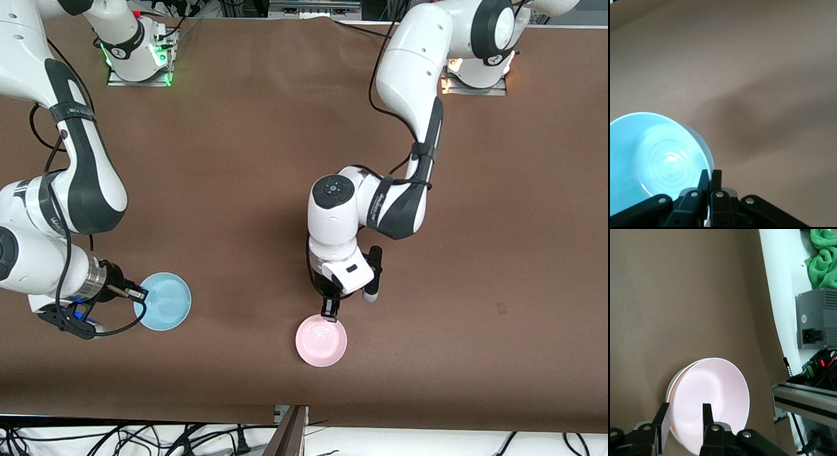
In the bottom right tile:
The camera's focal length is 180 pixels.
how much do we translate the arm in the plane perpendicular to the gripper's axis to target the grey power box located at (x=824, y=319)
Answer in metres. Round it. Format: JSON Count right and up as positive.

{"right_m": 0.25, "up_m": 0.09}

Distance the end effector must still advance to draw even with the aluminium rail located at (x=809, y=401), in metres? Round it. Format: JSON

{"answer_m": 0.10}

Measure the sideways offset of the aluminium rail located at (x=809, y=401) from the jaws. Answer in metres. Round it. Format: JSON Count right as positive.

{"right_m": 0.18}

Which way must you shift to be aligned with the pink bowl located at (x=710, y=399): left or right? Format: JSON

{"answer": "right"}

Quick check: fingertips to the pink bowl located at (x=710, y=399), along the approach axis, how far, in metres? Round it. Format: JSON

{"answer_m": 0.10}

